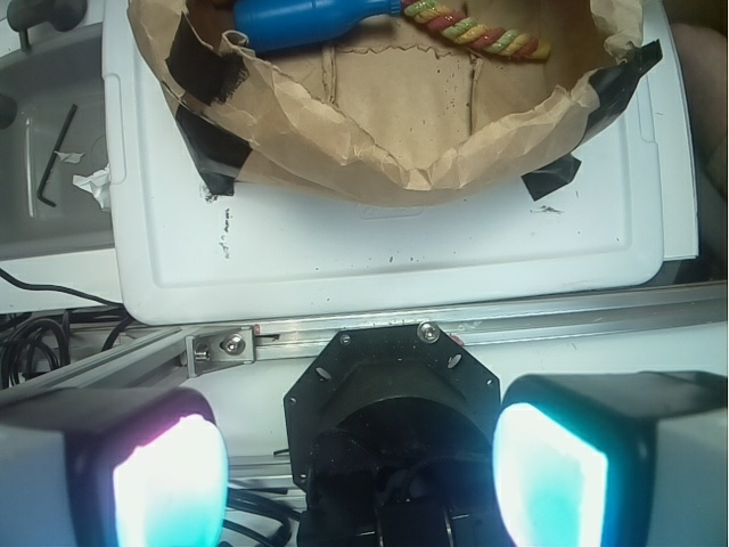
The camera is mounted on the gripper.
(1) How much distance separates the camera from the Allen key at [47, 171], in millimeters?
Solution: Roughly 317 mm from the viewpoint.
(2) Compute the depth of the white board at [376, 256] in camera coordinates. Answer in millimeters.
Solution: I'd estimate 278 mm.
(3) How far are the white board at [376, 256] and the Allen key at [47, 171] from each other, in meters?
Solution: Straight line: 0.304 m.
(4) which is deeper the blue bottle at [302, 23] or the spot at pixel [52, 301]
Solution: The more distant is the spot at pixel [52, 301].
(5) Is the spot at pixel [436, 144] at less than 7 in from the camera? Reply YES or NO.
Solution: NO
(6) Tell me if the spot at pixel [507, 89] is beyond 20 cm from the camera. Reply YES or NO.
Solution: YES
